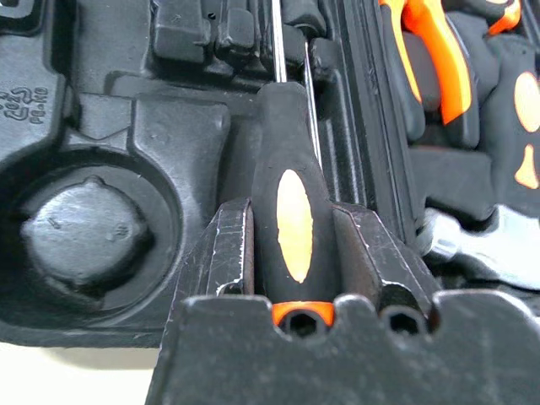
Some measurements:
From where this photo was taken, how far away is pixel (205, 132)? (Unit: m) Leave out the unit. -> 0.122
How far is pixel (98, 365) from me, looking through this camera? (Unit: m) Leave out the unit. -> 0.101
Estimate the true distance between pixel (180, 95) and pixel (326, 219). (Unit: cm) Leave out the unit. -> 9.0
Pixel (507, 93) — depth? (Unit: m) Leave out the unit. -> 0.177
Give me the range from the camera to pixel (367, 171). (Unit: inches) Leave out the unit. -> 5.4
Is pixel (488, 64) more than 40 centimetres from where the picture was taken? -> No.
